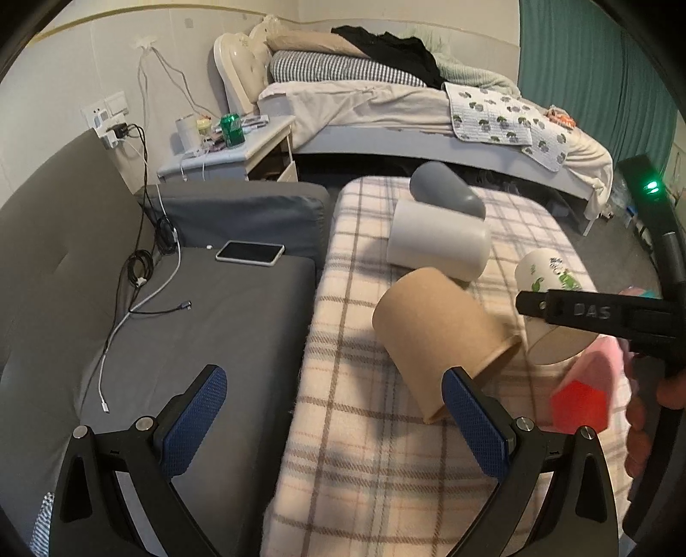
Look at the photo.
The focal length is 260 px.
Camera distance of the spot at pixel 495,433? Use centimetres.
6.2cm
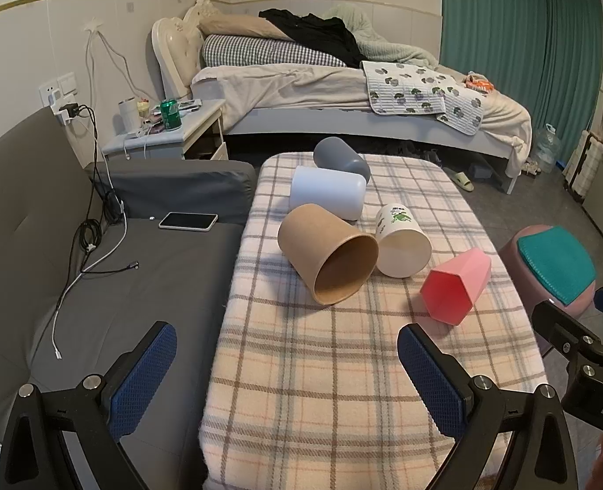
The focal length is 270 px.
Camera distance of the spot at pixel 331,73? Use centimetres.
112.2cm
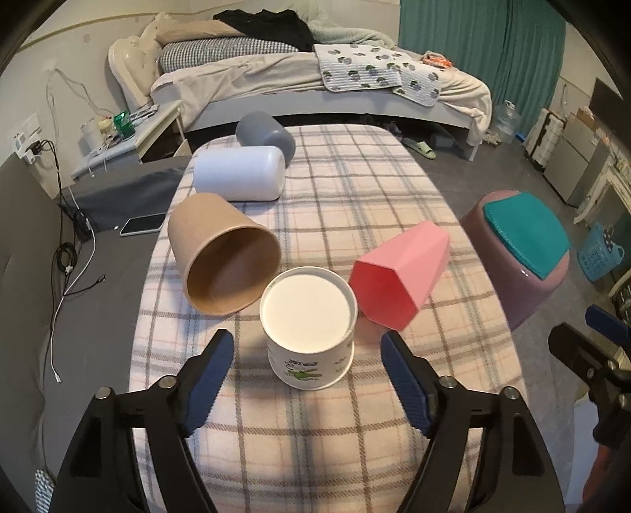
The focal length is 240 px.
Camera distance of the spot at pixel 258,297? Use centimetres.
22.1cm
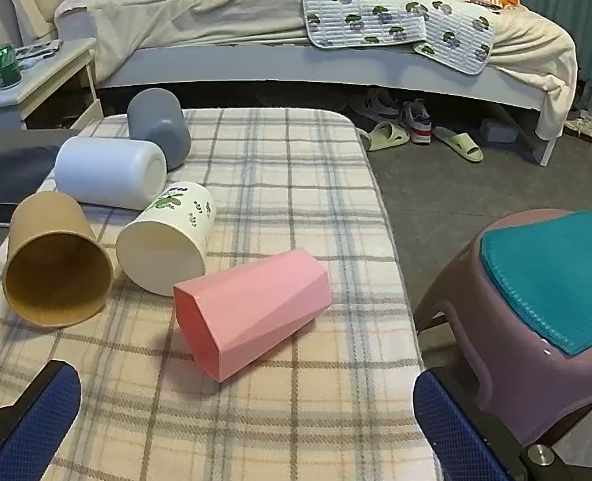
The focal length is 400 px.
Camera distance of the spot at pixel 312,253? Use centimetres.
35.1cm
